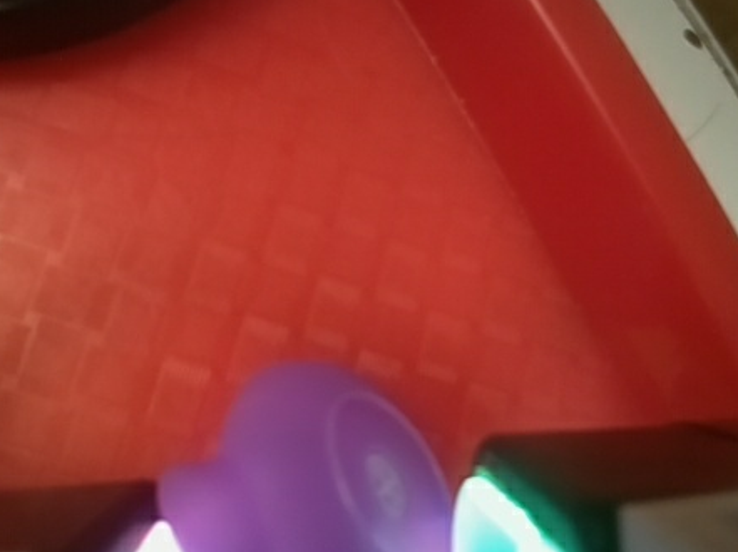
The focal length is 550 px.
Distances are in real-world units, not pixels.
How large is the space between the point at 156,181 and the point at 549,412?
2.61 inches

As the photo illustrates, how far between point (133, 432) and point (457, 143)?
64 mm

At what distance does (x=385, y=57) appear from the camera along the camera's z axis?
9.0 cm

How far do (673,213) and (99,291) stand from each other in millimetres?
75

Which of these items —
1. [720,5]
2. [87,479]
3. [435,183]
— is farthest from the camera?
[720,5]

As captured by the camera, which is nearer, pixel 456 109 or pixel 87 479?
pixel 87 479

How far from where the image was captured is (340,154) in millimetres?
84

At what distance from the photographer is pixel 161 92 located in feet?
0.255

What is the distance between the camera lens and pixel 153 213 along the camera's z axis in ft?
0.241

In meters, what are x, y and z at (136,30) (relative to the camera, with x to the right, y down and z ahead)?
(-0.033, -0.036, 0.079)

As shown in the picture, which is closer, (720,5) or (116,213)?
(116,213)

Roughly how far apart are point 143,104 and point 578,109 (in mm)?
59

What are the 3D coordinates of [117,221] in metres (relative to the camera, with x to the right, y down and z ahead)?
(-0.033, -0.007, 0.072)

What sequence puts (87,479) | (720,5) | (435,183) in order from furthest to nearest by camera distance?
(720,5), (435,183), (87,479)

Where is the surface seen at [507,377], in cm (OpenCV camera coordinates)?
(2.1, 1.5, 8.3)

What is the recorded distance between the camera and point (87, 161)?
7.2cm

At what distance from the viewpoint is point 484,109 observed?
0.088 meters

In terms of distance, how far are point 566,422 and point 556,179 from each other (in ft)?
0.119

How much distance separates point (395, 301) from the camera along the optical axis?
0.081 metres

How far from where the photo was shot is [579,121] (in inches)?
2.99

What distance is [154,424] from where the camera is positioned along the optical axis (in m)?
0.067

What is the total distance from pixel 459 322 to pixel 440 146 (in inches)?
1.09
